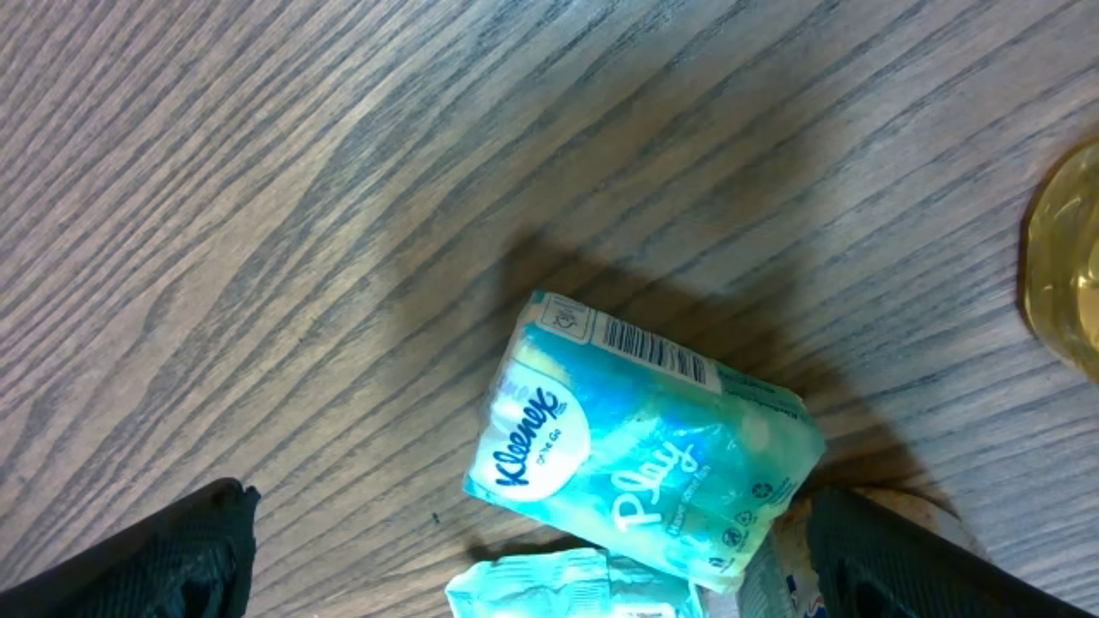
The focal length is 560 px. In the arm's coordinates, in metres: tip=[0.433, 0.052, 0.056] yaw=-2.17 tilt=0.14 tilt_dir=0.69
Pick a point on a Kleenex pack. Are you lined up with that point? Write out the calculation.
Kleenex pack: pixel (636, 455)
Going straight down, the gripper lands at: (564, 403)
Gap right in the picture ≈ 0.016 m
Gap up in the picture ≈ -0.012 m
Picture right, in the arm's axes = (cos(yaw), sin(yaw)) = (cos(-2.17), sin(-2.17)) = (-0.564, -0.826)
Picture up, in the arm's axes = (-sin(yaw), cos(yaw)) = (0.826, -0.564)
Move = gap right * picture right + gap up * picture up = 0.016 * (-0.564, -0.826) + (-0.012) * (0.826, -0.564) = (-0.019, -0.006) m
New position = tip + move = (0.433, 0.052) + (-0.019, -0.006) = (0.414, 0.046) m
Distance to move = sqrt((-0.019)^2 + (-0.006)^2) = 0.01992 m
Lined up (within 0.02 m)? 0.01992 < 0.02, so yes
